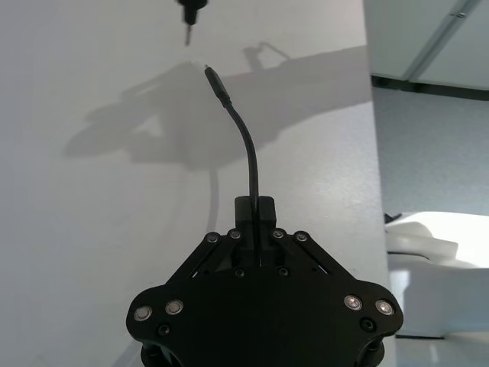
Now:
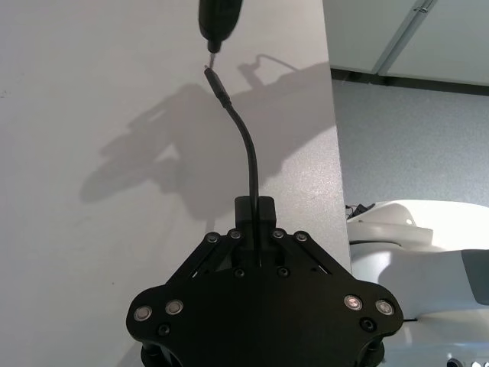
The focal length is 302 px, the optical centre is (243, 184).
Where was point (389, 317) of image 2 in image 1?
on the gripper
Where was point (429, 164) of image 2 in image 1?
[461, 175]
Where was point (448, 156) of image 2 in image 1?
[482, 168]
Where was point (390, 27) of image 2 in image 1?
[425, 33]
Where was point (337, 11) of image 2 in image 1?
[369, 16]
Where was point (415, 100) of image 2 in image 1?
[447, 108]
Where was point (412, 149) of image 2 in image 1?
[443, 159]
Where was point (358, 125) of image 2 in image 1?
[386, 132]
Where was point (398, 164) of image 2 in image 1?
[427, 174]
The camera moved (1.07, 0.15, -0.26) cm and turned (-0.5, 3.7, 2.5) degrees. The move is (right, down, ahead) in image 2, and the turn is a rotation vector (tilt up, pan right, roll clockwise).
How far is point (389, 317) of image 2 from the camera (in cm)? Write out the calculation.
Same point in image 1: it moves with the camera, so can't triangulate
Estimated depth ≈ 10.1 cm
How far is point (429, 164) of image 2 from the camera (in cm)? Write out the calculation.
Same point in image 1: (461, 175)
Lens distortion: small
Without the rotation = (461, 175) rotated by (0.5, -3.7, -2.5) degrees = (432, 164)
Disparity in x = 432 − 429 = 3 px, too small to triangulate
Estimated depth ≈ 109.4 cm
